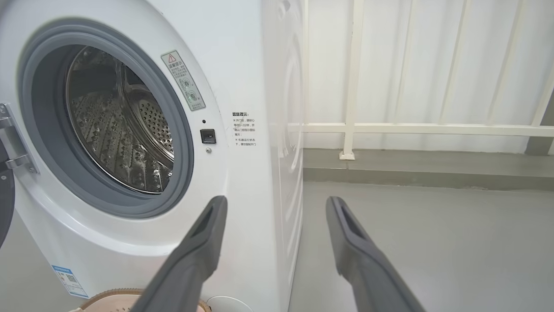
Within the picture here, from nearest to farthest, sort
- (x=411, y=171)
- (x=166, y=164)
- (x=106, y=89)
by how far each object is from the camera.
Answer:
(x=106, y=89) < (x=166, y=164) < (x=411, y=171)

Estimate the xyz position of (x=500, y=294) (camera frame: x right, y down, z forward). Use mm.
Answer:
(575, 352, 606)

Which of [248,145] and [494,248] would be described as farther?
[494,248]

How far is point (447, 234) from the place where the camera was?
2.724ft

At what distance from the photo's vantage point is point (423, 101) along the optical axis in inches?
48.67

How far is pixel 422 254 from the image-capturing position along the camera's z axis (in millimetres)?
756

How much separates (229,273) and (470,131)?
1227 millimetres

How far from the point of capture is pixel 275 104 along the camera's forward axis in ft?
1.210

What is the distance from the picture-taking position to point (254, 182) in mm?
374

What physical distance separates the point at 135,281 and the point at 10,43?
0.501 metres

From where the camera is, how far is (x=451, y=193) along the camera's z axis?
1063mm

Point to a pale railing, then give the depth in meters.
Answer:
[401, 127], 1.224 meters

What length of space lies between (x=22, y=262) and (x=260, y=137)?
1069 mm

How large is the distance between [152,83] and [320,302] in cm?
61.5

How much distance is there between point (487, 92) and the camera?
1160mm

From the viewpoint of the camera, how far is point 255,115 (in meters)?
0.337

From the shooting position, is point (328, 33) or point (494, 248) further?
point (328, 33)

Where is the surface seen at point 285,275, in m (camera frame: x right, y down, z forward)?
(0.017, 0.256, 0.518)
